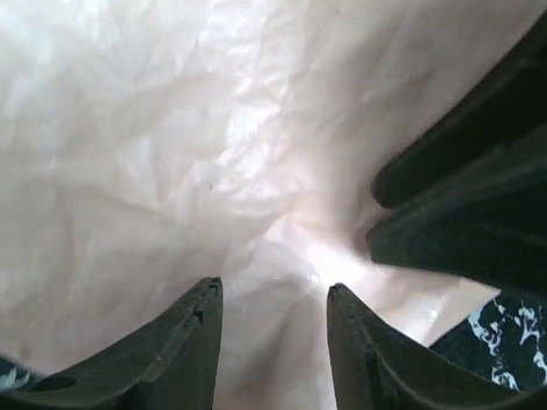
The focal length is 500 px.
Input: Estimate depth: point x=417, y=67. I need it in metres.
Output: 0.162 metres.
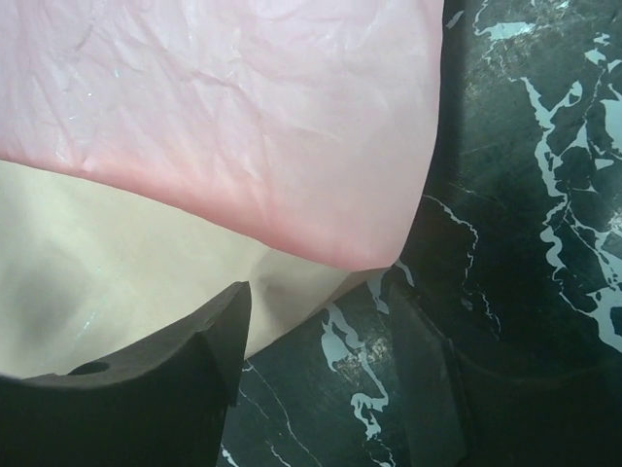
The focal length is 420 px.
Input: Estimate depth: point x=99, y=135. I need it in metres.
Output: 0.223 metres.
